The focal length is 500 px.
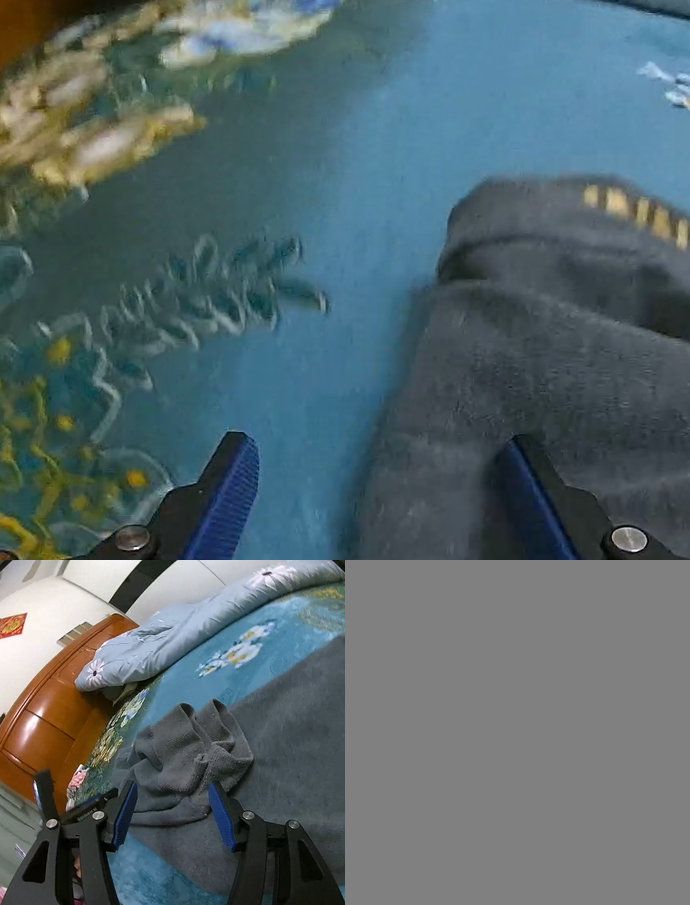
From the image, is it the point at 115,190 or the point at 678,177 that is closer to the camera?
the point at 678,177

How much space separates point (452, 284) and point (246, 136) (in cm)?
19.1

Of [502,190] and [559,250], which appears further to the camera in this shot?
[502,190]

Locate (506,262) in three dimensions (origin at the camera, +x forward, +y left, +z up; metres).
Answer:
(0.133, -0.045, 0.005)

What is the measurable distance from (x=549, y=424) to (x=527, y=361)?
0.055 feet

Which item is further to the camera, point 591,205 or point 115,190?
point 115,190

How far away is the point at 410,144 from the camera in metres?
0.26

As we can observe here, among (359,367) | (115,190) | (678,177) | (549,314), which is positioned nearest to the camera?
(549,314)

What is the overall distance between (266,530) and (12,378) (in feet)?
0.45

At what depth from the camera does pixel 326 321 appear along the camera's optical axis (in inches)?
7.22

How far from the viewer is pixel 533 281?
0.13 metres

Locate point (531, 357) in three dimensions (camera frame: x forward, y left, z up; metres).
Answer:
(0.115, -0.046, -0.019)

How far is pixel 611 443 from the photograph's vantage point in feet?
0.33

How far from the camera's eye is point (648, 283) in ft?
0.40

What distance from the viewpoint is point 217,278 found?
8.07 inches

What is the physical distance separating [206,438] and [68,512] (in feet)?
0.20

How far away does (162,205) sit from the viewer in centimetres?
24.7

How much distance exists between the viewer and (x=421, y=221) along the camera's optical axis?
0.21m

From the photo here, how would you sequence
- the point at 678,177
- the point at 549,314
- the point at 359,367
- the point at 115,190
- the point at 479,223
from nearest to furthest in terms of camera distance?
the point at 549,314 < the point at 479,223 < the point at 359,367 < the point at 678,177 < the point at 115,190

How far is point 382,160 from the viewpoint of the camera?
248 mm

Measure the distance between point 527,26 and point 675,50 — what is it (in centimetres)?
14.2

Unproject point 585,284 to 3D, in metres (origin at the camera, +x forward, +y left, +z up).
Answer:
(0.127, -0.067, -0.001)

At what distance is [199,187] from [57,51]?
0.41m
